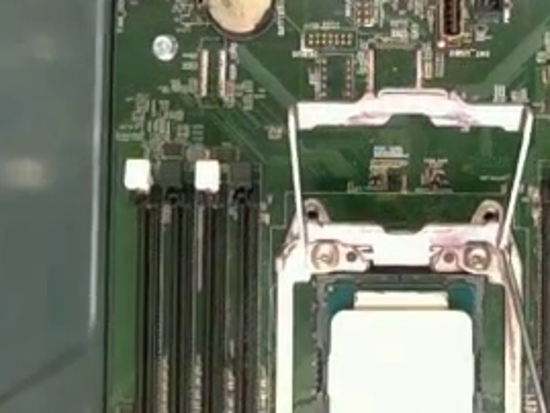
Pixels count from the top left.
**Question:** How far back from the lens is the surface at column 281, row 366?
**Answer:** It's roughly 255 millimetres from the lens.

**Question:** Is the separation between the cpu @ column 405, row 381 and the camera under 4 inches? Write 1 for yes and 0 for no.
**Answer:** 0

